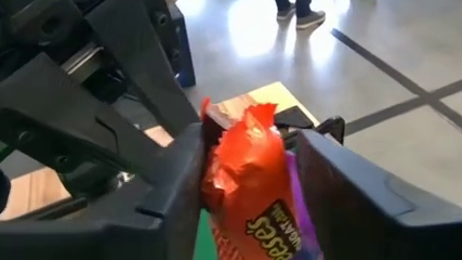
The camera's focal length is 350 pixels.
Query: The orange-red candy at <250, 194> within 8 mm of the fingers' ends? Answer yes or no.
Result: No.
